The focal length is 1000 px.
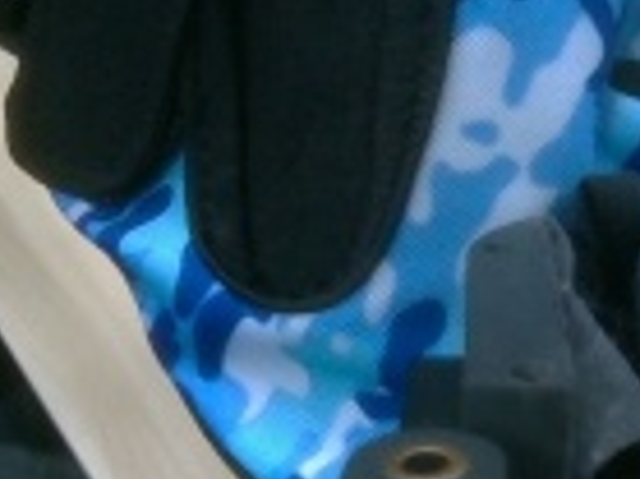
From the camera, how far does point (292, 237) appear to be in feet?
0.384

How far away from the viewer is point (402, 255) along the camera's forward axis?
99 mm

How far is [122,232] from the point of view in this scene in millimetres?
142

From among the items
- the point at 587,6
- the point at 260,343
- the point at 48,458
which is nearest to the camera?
the point at 587,6

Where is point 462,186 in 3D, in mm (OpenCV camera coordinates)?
(14, -5, 96)

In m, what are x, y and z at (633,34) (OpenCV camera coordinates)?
(0.031, -0.020, 0.094)

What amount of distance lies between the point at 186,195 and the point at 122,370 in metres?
0.115

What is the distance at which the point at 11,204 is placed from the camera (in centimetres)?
28.5

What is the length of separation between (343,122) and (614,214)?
0.028 m

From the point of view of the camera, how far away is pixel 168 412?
22.7 cm

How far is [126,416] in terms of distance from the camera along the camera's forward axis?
23.0 cm

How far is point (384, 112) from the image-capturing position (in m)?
0.095

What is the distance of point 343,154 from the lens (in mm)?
99

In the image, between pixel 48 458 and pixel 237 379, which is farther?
pixel 48 458

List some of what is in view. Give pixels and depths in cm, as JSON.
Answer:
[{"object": "glove", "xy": [444, 75], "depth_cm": 9.3}]

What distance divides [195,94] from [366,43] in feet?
0.112
